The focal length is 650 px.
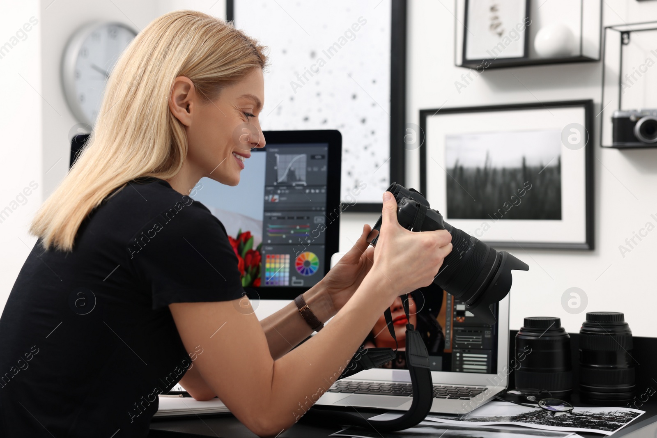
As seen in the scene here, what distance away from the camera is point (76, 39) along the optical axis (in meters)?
2.34

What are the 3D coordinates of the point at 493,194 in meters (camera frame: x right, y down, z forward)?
(0.57, -0.08, 2.25)

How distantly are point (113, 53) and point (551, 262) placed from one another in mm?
1790

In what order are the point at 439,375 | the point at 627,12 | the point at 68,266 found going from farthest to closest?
the point at 627,12 → the point at 439,375 → the point at 68,266

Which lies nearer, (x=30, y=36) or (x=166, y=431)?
(x=166, y=431)

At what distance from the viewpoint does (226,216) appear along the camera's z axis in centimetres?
140

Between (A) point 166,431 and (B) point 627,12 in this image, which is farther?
(B) point 627,12

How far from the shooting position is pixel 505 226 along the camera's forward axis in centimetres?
222

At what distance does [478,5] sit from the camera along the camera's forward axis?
220cm

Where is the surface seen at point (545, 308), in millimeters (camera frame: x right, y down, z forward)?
(714, 293, 2135)

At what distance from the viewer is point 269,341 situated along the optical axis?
44.4 inches

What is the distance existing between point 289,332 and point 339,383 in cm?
15

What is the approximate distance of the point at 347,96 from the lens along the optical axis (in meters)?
2.47

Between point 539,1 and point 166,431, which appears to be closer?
point 166,431

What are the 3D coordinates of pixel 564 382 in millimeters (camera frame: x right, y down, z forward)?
(391, 271, 1074)

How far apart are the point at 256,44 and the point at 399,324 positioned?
55 cm

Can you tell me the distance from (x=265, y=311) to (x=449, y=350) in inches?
17.6

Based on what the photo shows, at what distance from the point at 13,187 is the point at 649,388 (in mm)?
2051

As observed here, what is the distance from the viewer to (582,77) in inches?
82.4

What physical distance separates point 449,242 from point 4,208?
186 cm

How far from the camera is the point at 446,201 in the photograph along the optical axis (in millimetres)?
2324

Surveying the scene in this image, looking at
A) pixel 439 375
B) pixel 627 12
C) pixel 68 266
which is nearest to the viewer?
pixel 68 266

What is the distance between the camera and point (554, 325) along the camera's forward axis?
1087mm
